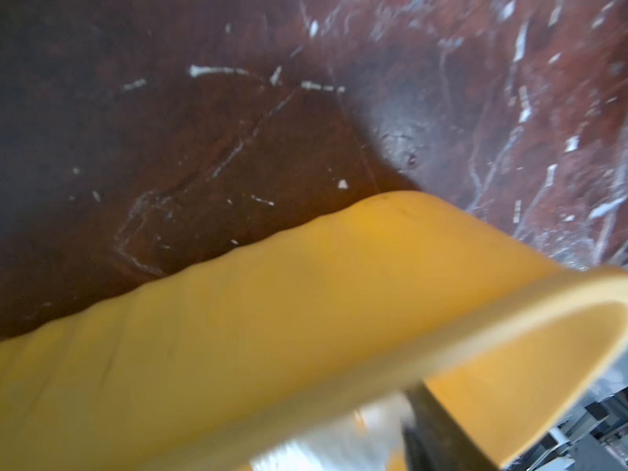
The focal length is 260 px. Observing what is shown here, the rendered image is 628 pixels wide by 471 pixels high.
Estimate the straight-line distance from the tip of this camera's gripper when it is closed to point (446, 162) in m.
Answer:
0.096

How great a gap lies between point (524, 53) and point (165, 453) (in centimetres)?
14.5

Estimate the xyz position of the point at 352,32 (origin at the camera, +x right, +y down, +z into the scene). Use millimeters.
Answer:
(11, -53, 73)

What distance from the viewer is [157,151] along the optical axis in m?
0.073

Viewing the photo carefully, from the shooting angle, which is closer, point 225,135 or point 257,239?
point 225,135

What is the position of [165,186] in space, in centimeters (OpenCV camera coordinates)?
(-4.4, -1.4, 7.9)

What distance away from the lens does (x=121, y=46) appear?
0.197ft

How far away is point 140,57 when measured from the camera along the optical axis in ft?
0.203

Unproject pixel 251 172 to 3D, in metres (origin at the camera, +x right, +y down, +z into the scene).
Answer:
(-0.020, -0.019, 0.085)

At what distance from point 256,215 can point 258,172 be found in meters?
0.015

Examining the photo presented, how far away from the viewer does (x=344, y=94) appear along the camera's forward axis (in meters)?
0.081

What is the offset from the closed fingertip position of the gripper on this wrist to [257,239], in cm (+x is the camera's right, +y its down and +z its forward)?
(-2.1, -4.9, 0.3)

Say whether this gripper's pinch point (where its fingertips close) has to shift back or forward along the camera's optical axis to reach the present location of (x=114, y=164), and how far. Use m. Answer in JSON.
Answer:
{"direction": "back", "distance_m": 0.024}

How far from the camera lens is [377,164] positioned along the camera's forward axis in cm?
9.8

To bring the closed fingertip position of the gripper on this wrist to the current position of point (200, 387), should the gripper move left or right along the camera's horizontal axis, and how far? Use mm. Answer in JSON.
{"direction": "left", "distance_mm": 22}

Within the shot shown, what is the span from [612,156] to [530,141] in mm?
67

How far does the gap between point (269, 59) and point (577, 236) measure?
21.5 cm

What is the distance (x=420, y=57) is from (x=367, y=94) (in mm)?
20

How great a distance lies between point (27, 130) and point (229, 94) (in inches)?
1.89

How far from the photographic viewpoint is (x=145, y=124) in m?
0.069

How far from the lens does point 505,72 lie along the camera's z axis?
3.71 inches

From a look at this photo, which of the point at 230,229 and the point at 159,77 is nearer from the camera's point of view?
the point at 159,77

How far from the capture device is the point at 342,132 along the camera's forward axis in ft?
0.286

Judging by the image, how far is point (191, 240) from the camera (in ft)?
0.297
